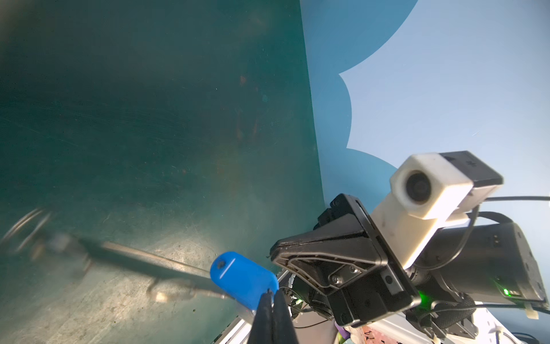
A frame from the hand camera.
> Could you estimate how far point (259, 310) is from the camera? Reply in plain English.
The camera is separated from point (259, 310) by 7.9 cm.
> What's the straight distance from point (459, 88) over to point (100, 42)? Reply in plain English.
The vector from point (459, 88) to point (100, 42) has a length of 67.1 cm.
> What depth does the camera see point (173, 162) at? Reply in plain English.
From where the picture was taken, point (173, 162) is about 28.8 cm away.
